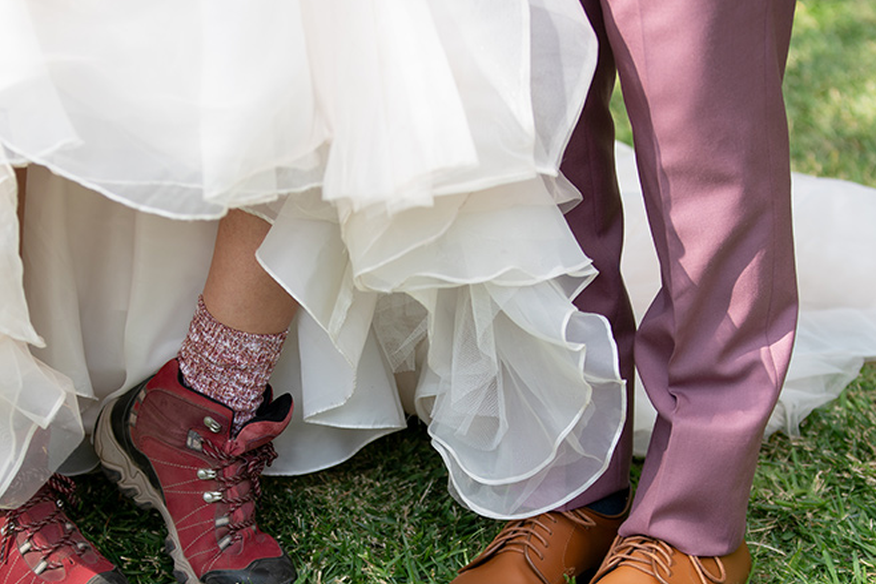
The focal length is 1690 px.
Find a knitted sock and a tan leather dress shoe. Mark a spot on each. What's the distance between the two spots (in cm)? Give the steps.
Knitted sock: pixel (228, 363), depth: about 165.3 cm
Tan leather dress shoe: pixel (518, 578), depth: about 158.5 cm
Offset in the image plane: about 34.2 cm
Depth offset = 165.3 - 158.5 = 6.8 cm
Distance = sqrt(offset in the image plane^2 + depth offset^2) = sqrt(34.2^2 + 6.8^2) = 34.9 cm
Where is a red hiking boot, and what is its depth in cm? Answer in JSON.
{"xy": [197, 479], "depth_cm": 166.5}
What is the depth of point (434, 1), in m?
1.43
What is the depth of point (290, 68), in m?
1.39
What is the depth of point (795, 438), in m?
1.85
